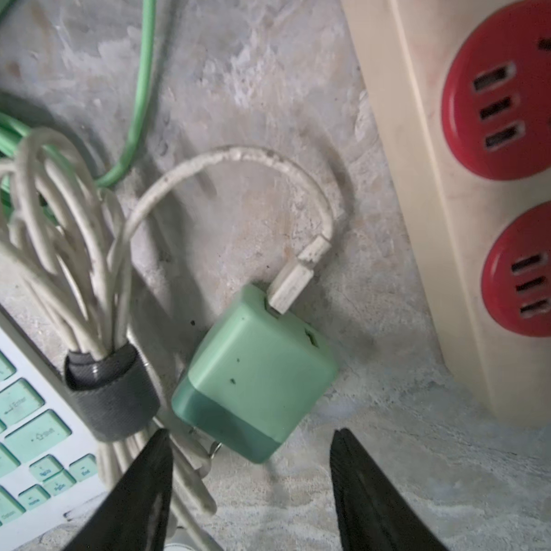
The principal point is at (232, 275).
How far is the charger from the fingertips along the camera's axes (x right, y up, z backward)? Express x, y, z in centimeters as the signed offset from the fingertips to it. -> (0.3, 2.0, -0.7)
Locate the sockets relative to the gripper fingertips. Express the answer as x, y, z in centimeters on the camera axes x right, y up, z backward. -> (6.8, 9.2, 2.0)
